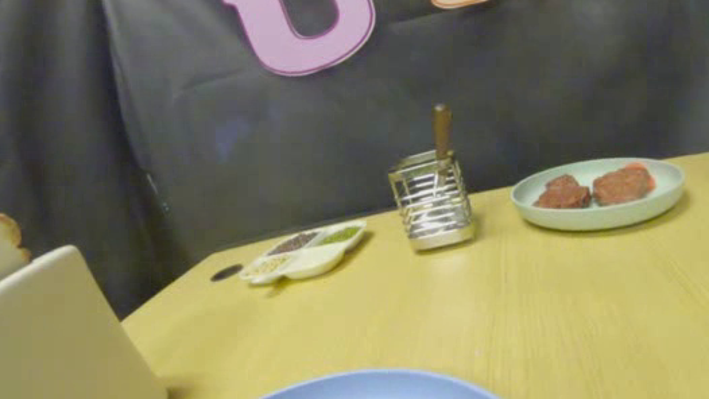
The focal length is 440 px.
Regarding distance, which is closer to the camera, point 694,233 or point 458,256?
point 694,233

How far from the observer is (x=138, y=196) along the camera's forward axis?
977 millimetres

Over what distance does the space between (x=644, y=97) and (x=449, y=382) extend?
0.734 meters

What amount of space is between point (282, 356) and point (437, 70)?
63.2cm

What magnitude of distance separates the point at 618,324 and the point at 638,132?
1.970 feet

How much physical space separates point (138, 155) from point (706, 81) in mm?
1235

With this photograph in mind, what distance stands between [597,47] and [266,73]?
63.4 centimetres

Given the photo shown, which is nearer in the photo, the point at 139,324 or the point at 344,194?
the point at 139,324

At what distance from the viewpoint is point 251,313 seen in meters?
0.486

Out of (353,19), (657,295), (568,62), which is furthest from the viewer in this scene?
(353,19)

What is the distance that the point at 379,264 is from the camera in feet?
1.669

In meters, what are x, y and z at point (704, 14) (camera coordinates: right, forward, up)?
(0.610, 0.562, 0.451)

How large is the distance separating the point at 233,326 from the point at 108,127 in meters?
0.761

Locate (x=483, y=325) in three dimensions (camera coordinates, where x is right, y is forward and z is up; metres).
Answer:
(0.094, 0.301, -0.105)

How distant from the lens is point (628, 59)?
0.649 meters

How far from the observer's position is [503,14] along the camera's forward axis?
2.311 ft

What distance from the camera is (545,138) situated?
742 millimetres

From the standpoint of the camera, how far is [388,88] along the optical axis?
81.0 cm

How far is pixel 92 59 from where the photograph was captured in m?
0.910

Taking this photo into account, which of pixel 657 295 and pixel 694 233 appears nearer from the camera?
pixel 657 295

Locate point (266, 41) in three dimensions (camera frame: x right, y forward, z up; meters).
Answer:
(-0.190, 0.858, 0.382)

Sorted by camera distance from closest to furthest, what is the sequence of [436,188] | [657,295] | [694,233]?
[657,295] < [694,233] < [436,188]

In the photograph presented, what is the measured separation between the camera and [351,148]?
86.3cm
